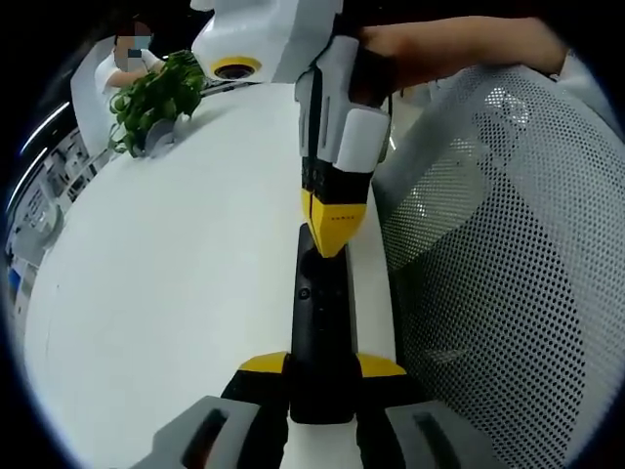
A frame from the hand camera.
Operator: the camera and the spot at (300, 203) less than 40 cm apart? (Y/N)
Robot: Y
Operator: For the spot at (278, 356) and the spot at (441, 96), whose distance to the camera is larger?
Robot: The spot at (441, 96) is the more distant one.
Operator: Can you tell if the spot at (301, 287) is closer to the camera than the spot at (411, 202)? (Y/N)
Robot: Y
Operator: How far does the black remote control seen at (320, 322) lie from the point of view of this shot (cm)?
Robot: It's roughly 12.3 cm from the lens.
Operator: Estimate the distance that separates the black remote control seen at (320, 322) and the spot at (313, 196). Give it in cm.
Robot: About 7.7 cm.
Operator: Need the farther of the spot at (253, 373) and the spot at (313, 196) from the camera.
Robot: My answer is the spot at (313, 196).
